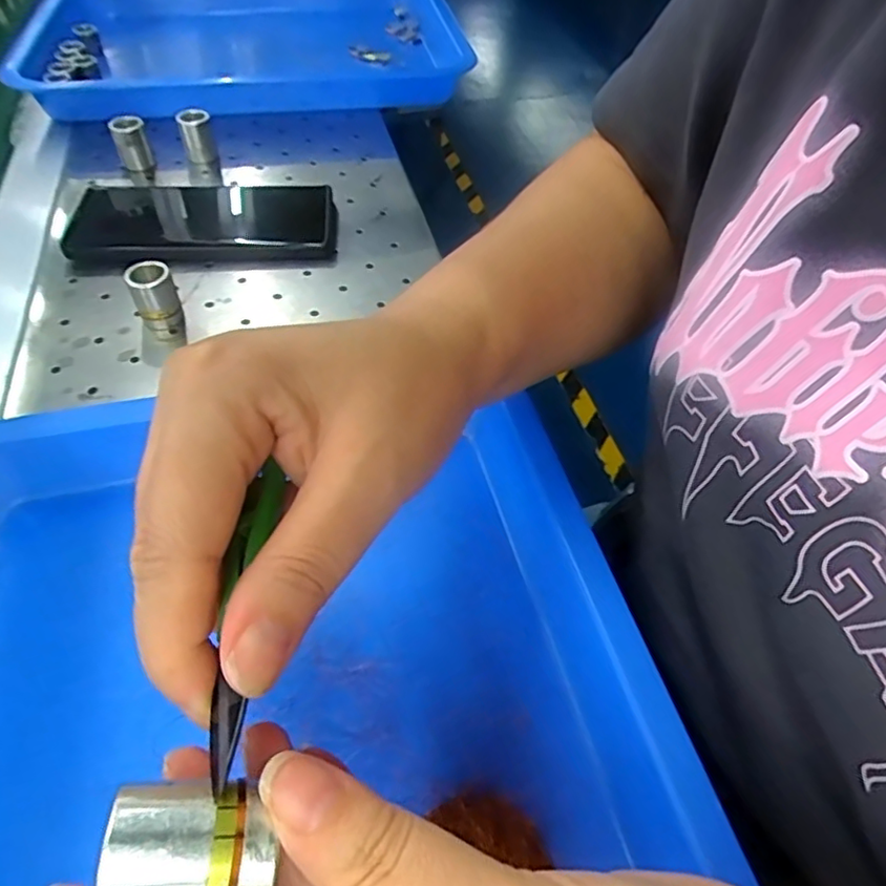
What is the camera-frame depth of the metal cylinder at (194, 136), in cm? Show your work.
Opposite edges: (188, 108), (206, 165)
Real size parallel to the image plane ≈ 4.5 cm
Size in the image = sqrt((206 - 188)^2 + (165 - 108)^2) = 60 px
Focal length ≈ 630 px
Distance from the camera = focal length * real size / size in the image = 630 * 4.5 / 60 = 47.2 cm
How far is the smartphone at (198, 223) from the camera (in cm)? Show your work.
Opposite edges: (66, 226), (336, 226)
Real size parallel to the image plane ≈ 18.0 cm
Size in the image = 336 - 66 = 270 px
Distance from the camera = focal length * real size / size in the image = 630 * 18.0 / 270 = 42.0 cm
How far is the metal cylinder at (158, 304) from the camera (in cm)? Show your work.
Opposite edges: (142, 261), (175, 347)
Real size parallel to the image plane ≈ 5.2 cm
Size in the image = sqrt((175 - 142)^2 + (347 - 261)^2) = 92 px
Distance from the camera = focal length * real size / size in the image = 630 * 5.2 / 92 = 35.6 cm
